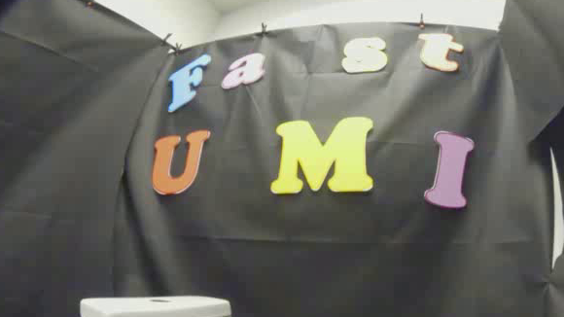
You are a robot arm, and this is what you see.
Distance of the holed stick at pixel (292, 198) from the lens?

not in frame

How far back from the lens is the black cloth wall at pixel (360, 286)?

about 987 mm

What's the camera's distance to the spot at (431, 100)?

about 1097 mm

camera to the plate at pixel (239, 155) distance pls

no plate visible

